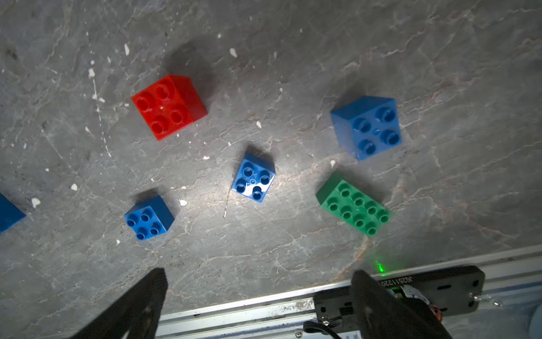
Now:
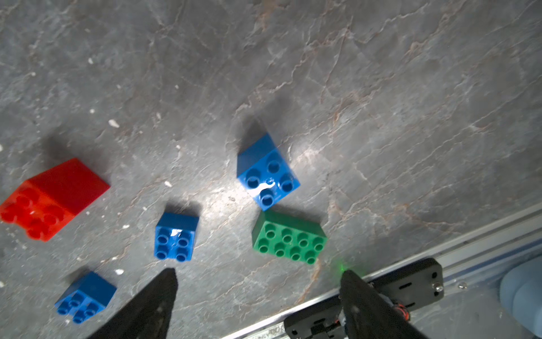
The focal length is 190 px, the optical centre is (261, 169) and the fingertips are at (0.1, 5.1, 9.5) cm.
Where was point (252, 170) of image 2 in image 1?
[359, 118]
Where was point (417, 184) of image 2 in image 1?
[485, 183]
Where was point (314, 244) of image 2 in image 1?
[378, 216]
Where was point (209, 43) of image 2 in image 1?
out of view
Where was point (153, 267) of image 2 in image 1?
[215, 206]
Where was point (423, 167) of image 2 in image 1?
[496, 167]
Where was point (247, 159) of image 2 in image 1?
[351, 110]
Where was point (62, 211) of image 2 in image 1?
[187, 113]
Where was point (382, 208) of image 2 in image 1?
[444, 200]
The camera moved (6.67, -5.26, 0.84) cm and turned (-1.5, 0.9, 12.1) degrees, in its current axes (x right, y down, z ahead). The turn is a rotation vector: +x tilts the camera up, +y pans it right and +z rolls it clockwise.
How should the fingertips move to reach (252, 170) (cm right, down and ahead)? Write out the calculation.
Same point in image 1: (359, 118)
Lens distortion: small
Without the rotation = (359, 118) rotated by (1.5, -0.9, -12.1) degrees = (343, 94)
Parallax in x = 343 - 252 = 91 px
Pixels from centre = 343 - 261 = 82 px
Depth = (focal length * move right - pixels from centre * move ahead) / parallax = (190 * 6.67 - 82 * 0.84) / 91 = (1267.3 - 68.88) / 91 = 1198.42 / 91 = 13.2 cm
Right of the camera = (x - centre x) * depth / focal length = (252 - 261) * 13.2 / 190 = -0.6 cm
Down from the camera = (y - centre y) * depth / focal length = (170 - 169) * 13.2 / 190 = 0.1 cm
From the fingertips = (right, down, depth) - fingertips = (-0.6, 0.1, 13.2) - (0.1, 5.1, 9.5) = (-0.7, -5.0, 3.7) cm
Between the fingers? no
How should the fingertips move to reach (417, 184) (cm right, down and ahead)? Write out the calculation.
Same point in image 1: (485, 183)
Lens distortion: small
Without the rotation = (485, 183) rotated by (1.5, -0.9, -12.1) degrees = (476, 132)
Parallax in x = 476 - 417 = 59 px
Pixels from centre = 476 - 261 = 215 px
Depth = (focal length * move right - pixels from centre * move ahead) / parallax = (190 * 6.67 - 215 * 0.84) / 59 = (1267.3 - 180.6) / 59 = 1086.7 / 59 = 18.4 cm
Right of the camera ~ 15.2 cm
Down from the camera ~ 1.3 cm
From the fingertips = (right, down, depth) - fingertips = (15.2, 1.3, 18.4) - (0.1, 5.1, 9.5) = (15.1, -3.8, 8.9) cm
Between the fingers? no
